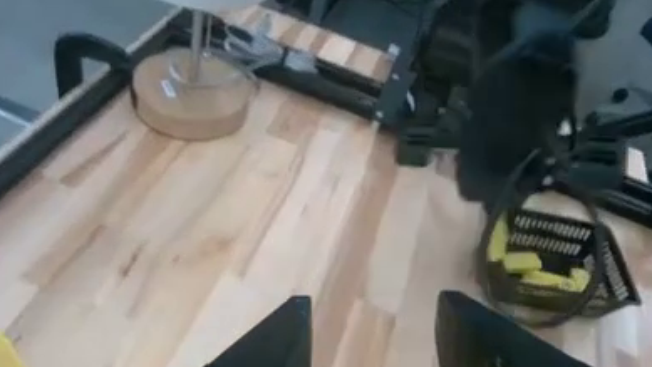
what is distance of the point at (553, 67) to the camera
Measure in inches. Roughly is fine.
12 in
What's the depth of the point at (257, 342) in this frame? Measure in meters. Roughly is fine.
0.08 m
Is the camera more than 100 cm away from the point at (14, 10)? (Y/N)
Y
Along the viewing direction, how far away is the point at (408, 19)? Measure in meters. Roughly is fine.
2.84 m
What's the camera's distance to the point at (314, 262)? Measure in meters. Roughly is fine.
0.57 m
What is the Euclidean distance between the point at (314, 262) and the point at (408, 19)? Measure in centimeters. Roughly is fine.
249 cm
